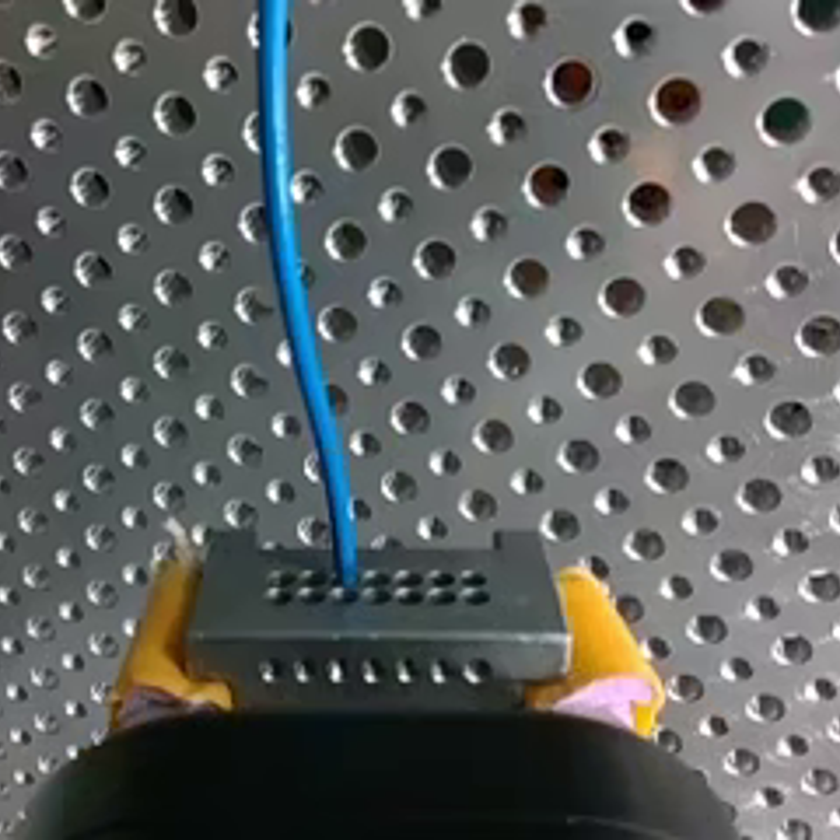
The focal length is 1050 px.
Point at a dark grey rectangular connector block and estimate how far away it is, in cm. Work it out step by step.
Location: (446, 631)
Edges: (194, 621), (561, 621)
Size in pixels = 561 − 194 = 367 px
Real size ≈ 4.0 cm
Depth = focal length × real size ÷ size in pixels = 1050 × 4.0 ÷ 367 = 11.4 cm
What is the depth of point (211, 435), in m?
0.266
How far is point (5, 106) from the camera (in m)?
0.234
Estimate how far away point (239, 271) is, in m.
0.240
